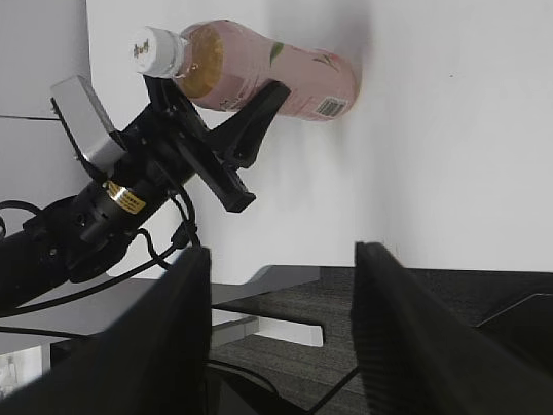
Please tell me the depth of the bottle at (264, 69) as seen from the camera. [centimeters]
36.6 cm.
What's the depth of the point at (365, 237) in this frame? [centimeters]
47.0 cm.
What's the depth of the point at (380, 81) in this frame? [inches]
17.5 in.
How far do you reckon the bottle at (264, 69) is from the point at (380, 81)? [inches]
5.1 in.
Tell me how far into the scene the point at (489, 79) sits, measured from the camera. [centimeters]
37.1 cm.
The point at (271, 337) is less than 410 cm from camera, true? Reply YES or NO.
YES.
